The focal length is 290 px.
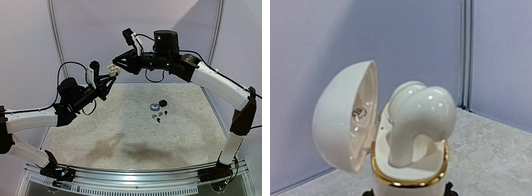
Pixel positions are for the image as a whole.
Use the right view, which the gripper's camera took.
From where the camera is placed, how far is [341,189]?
1.934 feet

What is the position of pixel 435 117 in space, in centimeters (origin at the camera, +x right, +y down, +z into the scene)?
(0.9, 0.5, 7.2)

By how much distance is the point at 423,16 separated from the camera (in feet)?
2.429

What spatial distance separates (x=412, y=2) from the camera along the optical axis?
2.287 ft

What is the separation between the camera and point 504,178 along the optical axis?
594 millimetres

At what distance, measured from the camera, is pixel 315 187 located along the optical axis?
593mm

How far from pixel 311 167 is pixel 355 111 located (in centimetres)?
60.8

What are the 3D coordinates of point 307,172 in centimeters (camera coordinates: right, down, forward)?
(-21.2, 17.4, 62.4)

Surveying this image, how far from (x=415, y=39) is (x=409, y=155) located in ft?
2.259

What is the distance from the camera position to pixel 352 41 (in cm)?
61.3

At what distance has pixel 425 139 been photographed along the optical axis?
76 mm

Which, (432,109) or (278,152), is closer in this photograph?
(432,109)

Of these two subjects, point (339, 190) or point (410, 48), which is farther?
point (410, 48)

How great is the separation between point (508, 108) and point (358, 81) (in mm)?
860

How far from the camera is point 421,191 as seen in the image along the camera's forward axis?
7.4cm

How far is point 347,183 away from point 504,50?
0.576 metres

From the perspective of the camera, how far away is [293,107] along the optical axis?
1.841ft

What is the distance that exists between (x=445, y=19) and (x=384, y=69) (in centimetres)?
25.4

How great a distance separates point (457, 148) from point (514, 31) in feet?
1.214

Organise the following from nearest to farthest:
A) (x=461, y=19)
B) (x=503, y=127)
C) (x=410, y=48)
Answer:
(x=410, y=48)
(x=503, y=127)
(x=461, y=19)

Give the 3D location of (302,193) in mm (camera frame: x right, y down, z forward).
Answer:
(-208, 209, 570)

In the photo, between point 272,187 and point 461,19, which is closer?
point 272,187

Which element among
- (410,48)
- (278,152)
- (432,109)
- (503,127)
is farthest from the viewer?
(503,127)
